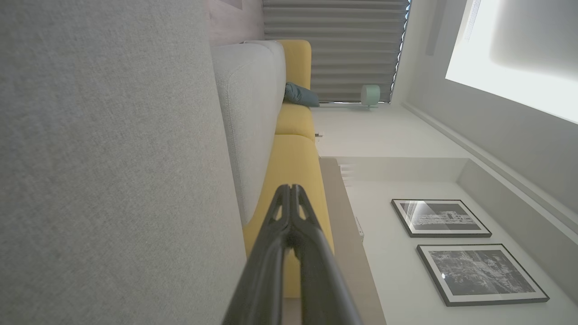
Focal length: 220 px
> Which one's further back, the spot at <372, 90> or the spot at <160, 32>?
spot at <372, 90>
> Is it the spot at <517, 195> or the spot at <374, 149> that's closer to the camera?
spot at <517, 195>
> Report the depth value at the spot at <336, 50>. In m, please. Digits only.
3.28
> Distance from camera: which is greater, the spot at <367, 116> or the spot at <463, 81>?
spot at <367, 116>
